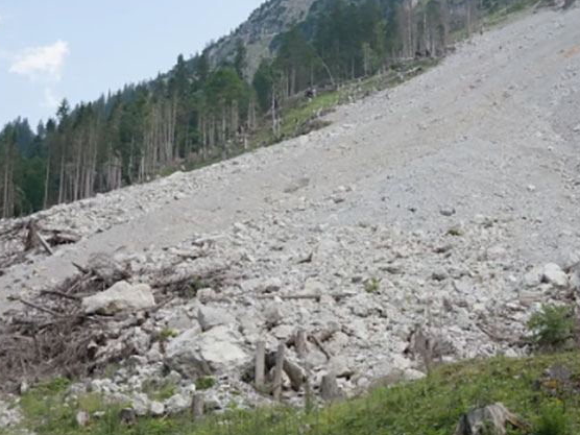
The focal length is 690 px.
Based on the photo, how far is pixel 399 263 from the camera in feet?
64.4

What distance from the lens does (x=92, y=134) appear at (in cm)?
6715

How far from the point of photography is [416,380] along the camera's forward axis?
12035 mm

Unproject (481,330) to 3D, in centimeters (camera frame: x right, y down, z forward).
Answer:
(442, 260, 1567)

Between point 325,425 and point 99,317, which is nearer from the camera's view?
point 325,425

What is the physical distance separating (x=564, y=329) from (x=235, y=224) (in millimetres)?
14174

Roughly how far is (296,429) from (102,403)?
195 inches

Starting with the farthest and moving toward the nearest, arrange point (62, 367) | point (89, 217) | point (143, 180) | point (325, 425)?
1. point (143, 180)
2. point (89, 217)
3. point (62, 367)
4. point (325, 425)

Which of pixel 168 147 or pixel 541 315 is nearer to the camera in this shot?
pixel 541 315

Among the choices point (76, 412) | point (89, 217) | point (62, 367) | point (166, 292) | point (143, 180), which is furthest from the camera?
point (143, 180)

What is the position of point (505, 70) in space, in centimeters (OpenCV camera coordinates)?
(1514, -1034, 4815)

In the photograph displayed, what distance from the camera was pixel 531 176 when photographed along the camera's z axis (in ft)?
88.5

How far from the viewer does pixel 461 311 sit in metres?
16.4

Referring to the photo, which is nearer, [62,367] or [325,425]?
[325,425]

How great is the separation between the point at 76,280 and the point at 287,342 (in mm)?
9051

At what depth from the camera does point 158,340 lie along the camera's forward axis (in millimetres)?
16386

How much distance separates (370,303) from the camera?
56.0 feet

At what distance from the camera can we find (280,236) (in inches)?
948

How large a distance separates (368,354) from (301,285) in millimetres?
3973

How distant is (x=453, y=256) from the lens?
19.9 meters

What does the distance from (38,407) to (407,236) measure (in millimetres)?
12195

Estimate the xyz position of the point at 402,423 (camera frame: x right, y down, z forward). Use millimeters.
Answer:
(1584, 2903, 9608)

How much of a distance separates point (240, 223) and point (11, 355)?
1045 cm
